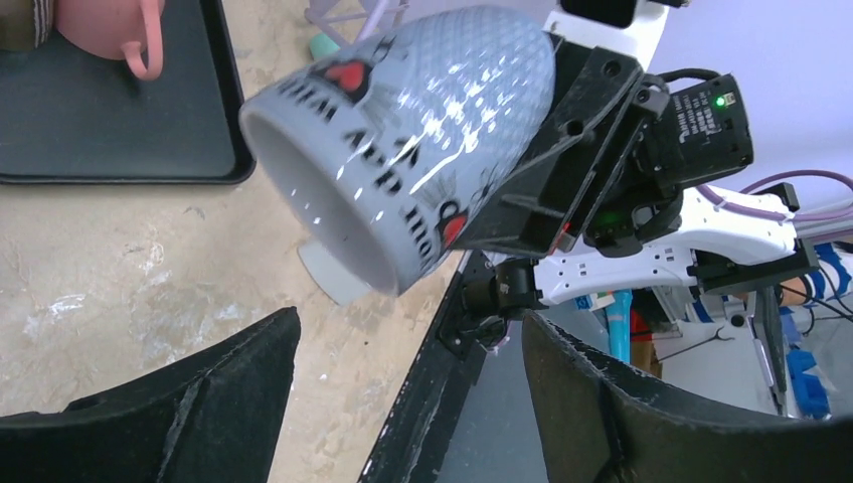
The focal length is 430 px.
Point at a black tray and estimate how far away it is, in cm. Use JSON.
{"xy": [99, 126], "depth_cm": 40.0}
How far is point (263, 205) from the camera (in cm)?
50.3
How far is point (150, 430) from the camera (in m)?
0.068
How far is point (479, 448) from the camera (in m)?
0.655
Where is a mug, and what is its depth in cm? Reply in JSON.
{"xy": [389, 133], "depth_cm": 10.3}
